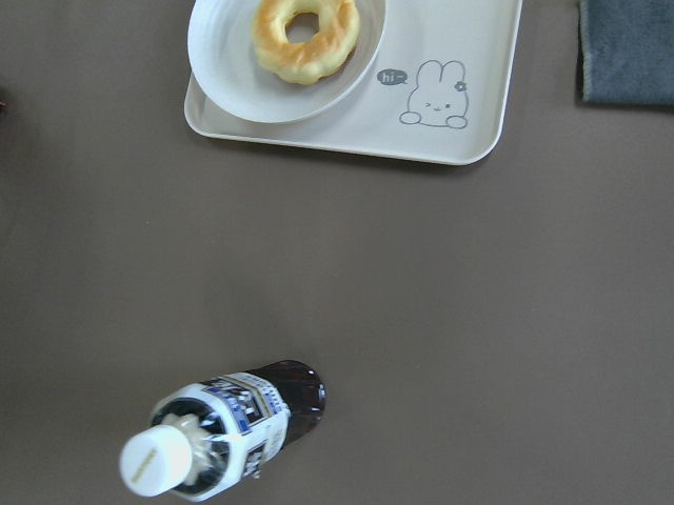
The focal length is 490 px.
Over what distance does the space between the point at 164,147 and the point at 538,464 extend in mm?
449

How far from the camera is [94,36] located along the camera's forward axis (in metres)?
0.55

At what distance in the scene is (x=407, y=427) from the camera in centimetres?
40.4

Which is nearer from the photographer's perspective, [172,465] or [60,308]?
[172,465]

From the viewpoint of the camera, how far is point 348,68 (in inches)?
17.85

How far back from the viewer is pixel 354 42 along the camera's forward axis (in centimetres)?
44.3

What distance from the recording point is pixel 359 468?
409mm

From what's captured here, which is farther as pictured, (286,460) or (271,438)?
(286,460)

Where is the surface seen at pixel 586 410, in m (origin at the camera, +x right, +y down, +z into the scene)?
(0.190, 0.123, 0.373)

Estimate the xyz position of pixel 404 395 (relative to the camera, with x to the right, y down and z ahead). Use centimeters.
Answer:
(5.6, 12.1, 40.8)

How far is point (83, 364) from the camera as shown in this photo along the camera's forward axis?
1.610 ft

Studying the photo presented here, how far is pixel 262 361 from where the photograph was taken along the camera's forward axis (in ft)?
1.46

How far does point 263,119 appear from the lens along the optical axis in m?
0.45

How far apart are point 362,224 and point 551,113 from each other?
0.18 m

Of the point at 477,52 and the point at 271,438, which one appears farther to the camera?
the point at 477,52

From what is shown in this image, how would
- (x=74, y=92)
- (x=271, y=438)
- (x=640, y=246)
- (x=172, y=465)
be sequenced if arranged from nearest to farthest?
(x=172, y=465)
(x=271, y=438)
(x=640, y=246)
(x=74, y=92)

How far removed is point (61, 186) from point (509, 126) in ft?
1.52

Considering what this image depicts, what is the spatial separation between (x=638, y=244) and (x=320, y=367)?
0.908 ft

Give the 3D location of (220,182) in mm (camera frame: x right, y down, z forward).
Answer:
(-116, -68, 480)

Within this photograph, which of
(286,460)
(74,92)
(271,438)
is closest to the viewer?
(271,438)

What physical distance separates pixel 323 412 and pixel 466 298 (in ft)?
0.52

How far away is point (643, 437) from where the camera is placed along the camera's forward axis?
1.184ft

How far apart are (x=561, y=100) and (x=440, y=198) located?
0.13 meters
